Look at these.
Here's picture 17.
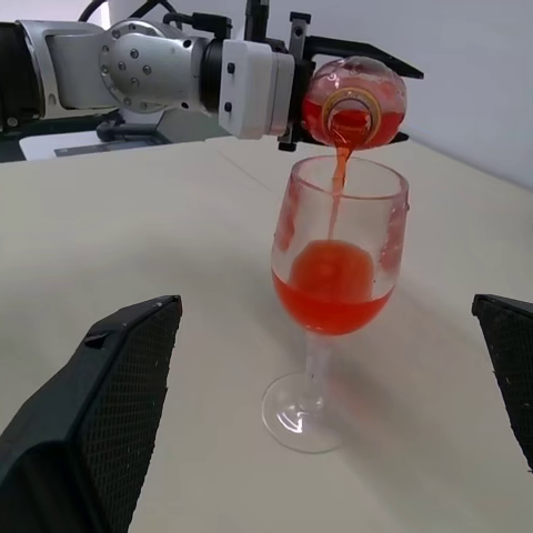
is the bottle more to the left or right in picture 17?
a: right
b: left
a
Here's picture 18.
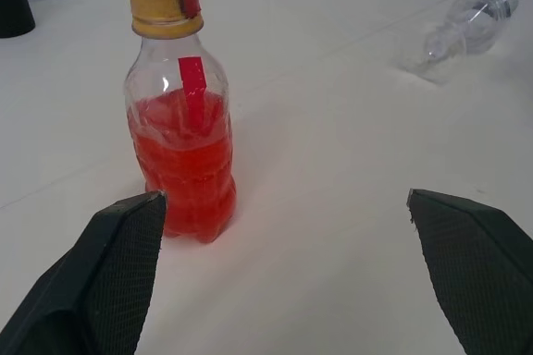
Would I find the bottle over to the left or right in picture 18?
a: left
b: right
a
